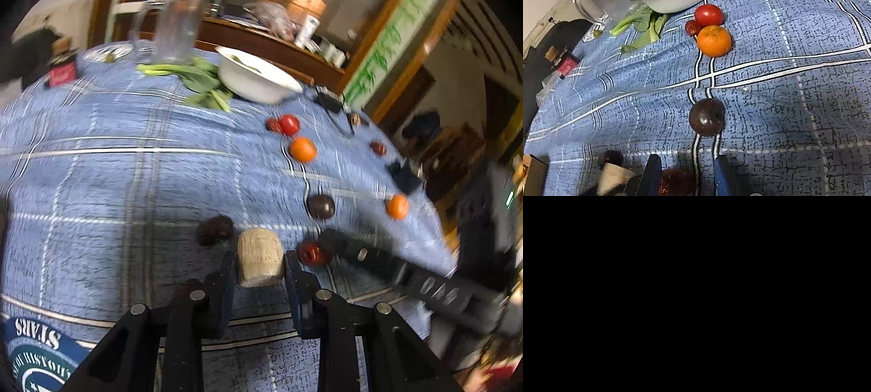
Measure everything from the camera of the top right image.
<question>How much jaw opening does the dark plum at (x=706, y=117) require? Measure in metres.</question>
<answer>0.026 metres</answer>
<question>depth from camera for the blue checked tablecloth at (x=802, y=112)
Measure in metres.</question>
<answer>0.109 metres</answer>
